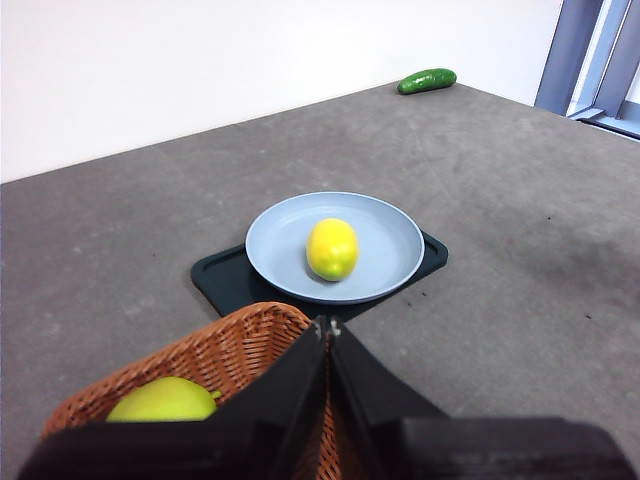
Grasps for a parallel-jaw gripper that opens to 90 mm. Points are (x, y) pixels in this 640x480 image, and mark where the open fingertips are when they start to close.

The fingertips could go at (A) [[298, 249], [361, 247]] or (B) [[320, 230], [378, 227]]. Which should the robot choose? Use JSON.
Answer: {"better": "A", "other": "misses"}

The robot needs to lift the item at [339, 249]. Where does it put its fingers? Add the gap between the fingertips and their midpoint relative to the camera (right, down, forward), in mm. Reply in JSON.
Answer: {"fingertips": [[296, 254], [367, 257]], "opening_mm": 77, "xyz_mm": [5, 16, 492]}

